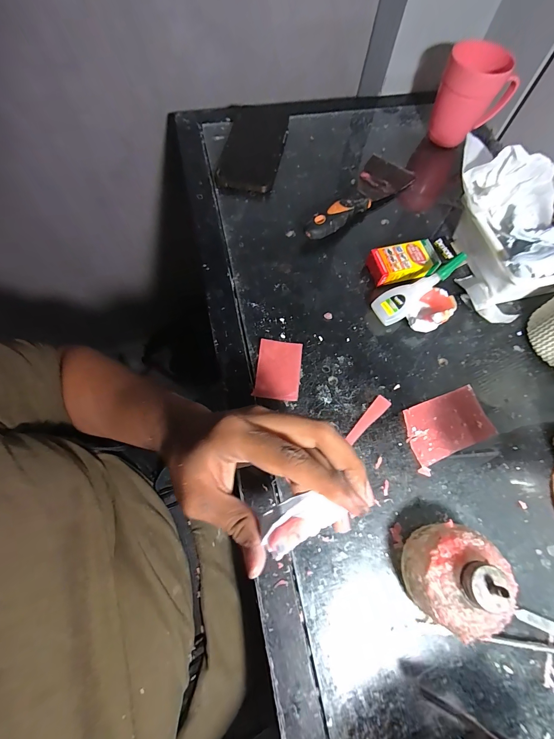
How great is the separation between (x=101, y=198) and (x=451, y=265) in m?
0.645

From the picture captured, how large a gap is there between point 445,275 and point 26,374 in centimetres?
43.7

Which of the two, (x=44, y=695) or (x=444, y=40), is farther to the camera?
(x=444, y=40)

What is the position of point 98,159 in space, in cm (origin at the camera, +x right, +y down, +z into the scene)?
(-31.3, -37.0, 57.0)

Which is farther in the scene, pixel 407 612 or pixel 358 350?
pixel 358 350

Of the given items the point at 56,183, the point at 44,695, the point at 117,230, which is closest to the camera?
the point at 44,695

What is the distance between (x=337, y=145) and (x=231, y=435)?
48.8cm

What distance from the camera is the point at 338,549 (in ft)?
0.949

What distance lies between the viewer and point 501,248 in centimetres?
34.8

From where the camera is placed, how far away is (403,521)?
299 mm

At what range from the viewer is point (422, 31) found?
1.580 ft

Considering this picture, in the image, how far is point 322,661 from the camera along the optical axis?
0.259 m

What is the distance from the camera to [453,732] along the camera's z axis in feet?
0.798

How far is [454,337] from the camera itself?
1.235 ft

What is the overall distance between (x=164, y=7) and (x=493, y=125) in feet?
1.683

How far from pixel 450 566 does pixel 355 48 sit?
0.732 metres

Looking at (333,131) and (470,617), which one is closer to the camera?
(470,617)

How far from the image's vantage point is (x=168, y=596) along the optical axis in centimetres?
27.6

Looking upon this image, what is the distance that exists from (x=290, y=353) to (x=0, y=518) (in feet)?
0.885

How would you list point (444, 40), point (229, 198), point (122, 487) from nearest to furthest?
1. point (122, 487)
2. point (229, 198)
3. point (444, 40)

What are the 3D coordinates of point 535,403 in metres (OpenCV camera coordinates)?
(0.279, 0.037, 0.349)

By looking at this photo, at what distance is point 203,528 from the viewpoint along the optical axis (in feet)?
1.108

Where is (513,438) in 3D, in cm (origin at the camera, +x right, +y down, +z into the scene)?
(24.4, 7.1, 33.3)
